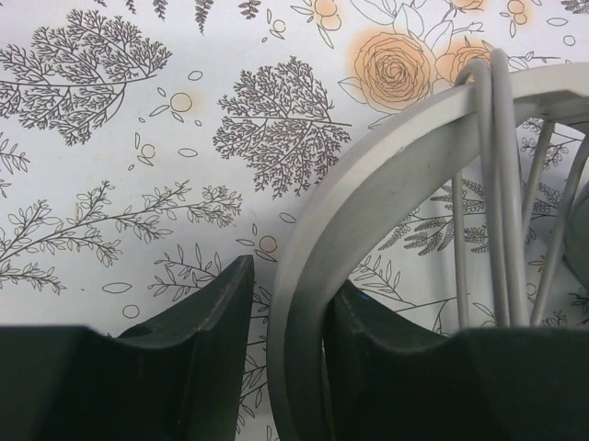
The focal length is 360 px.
Check whether the distance from the camera to the surface at 102,96 exceeds 0.07 metres. Format: JSON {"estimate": true}
What depth would a depth sensor at the camera report for the surface at 459,114 in metres? Roughly is fine. Format: JSON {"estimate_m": 0.10}
Point to the curved grey headband. Format: JSON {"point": [368, 174]}
